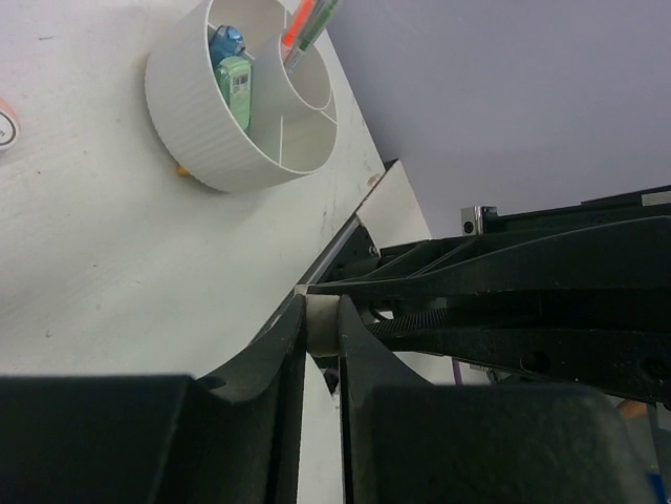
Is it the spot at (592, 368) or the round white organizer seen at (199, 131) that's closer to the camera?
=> the spot at (592, 368)
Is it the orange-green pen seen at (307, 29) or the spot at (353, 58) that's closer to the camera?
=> the orange-green pen seen at (307, 29)
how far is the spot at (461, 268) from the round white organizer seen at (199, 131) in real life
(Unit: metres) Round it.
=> 0.22 metres
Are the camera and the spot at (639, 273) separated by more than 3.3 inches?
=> yes
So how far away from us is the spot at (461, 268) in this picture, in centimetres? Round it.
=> 14 centimetres
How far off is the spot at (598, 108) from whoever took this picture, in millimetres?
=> 544 millimetres
